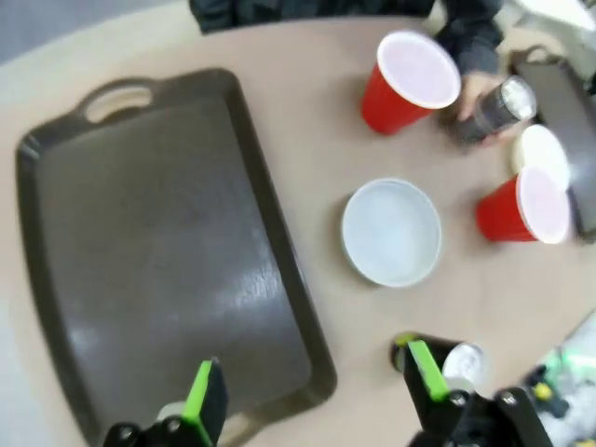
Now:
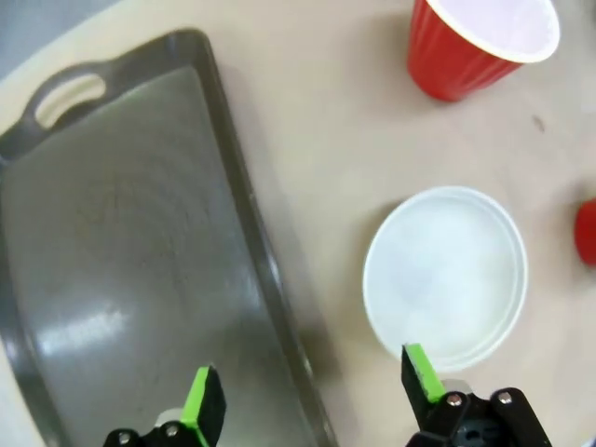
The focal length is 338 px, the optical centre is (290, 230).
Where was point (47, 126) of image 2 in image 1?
[93, 120]
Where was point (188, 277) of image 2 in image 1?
[208, 231]
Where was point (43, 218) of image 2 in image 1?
[89, 190]
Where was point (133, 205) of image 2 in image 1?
[168, 181]
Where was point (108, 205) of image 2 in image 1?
[148, 181]
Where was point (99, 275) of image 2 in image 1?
[137, 232]
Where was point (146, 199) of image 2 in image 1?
[178, 178]
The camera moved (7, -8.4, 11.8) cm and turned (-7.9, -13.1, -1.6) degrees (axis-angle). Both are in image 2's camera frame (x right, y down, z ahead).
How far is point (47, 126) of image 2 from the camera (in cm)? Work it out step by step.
Match in image 1: (93, 120)
Lens distortion: too large to triangulate
Estimated depth ~ 22.6 cm
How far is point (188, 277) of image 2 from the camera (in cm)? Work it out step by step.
Match in image 1: (208, 231)
Lens distortion: small
With the camera's turn undone = (208, 231) rotated by (7.9, 13.1, 1.6) degrees = (287, 183)
Disparity in x = 287 - 188 = 99 px
Pixels from centre = 287 - 290 = -3 px
Depth = (focal length * move right - pixels from centre * move ahead) / disparity = (338 * 7 - (-3) * 11.8) / 99 = (2366 - (-35.4)) / 99 = 2401.4 / 99 = 24.3 cm
